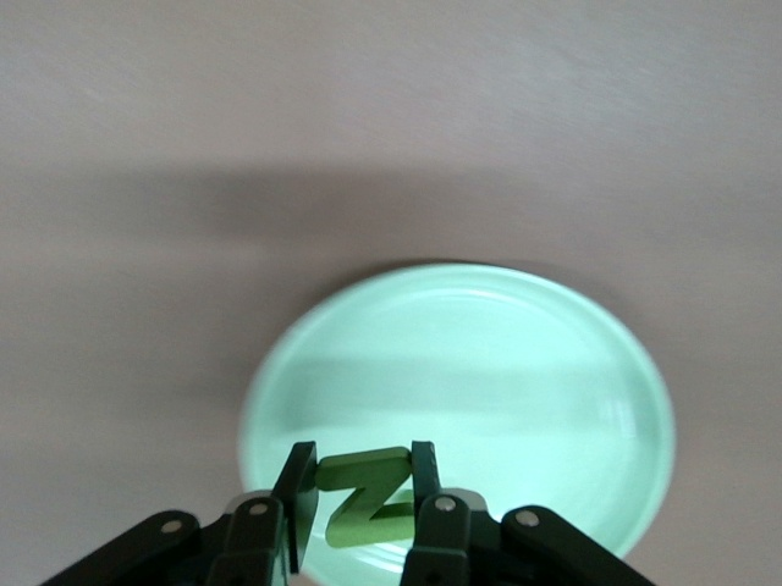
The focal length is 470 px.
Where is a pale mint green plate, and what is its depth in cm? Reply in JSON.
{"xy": [539, 399], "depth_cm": 23.2}
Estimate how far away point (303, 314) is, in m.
0.227
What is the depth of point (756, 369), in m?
0.227
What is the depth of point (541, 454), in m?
0.240
